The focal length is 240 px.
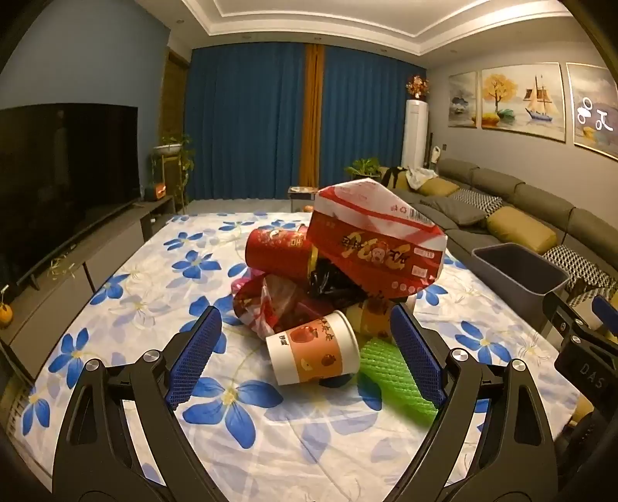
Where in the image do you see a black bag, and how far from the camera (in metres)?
(332, 284), 0.286 metres

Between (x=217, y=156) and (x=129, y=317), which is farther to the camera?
(x=217, y=156)

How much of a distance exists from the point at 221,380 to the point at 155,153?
2.37m

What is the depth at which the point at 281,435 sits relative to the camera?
0.527ft

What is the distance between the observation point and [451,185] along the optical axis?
216.5 cm

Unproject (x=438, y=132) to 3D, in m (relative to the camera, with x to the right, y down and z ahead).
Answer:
(1.942, -1.665, 2.772)

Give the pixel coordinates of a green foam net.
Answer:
(390, 371)

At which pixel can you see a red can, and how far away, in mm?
(278,251), 269 mm

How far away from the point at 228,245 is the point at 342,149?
3085mm

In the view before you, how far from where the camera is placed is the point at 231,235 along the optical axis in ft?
1.82

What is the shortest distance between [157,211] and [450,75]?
3.97 m

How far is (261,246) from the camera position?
0.28 metres

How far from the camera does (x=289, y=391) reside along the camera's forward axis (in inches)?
8.19

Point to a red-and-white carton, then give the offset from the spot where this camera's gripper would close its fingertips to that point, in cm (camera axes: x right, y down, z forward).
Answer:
(379, 239), offset (7.7, -4.1, 10.9)

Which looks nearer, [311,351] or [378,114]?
[311,351]

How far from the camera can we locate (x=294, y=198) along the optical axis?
6.074 ft

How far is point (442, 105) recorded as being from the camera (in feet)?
8.27

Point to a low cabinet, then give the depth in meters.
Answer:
(116, 253), 1.117 meters

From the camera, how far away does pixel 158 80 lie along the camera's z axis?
1718mm

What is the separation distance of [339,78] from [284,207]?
2.05m

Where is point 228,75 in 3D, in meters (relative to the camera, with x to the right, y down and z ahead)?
(-1.091, -2.405, 2.540)

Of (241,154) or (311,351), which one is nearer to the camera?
(311,351)

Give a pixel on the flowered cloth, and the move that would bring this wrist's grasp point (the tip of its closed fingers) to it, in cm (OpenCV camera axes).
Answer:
[162,270], offset (-27.7, 1.3, 26.2)
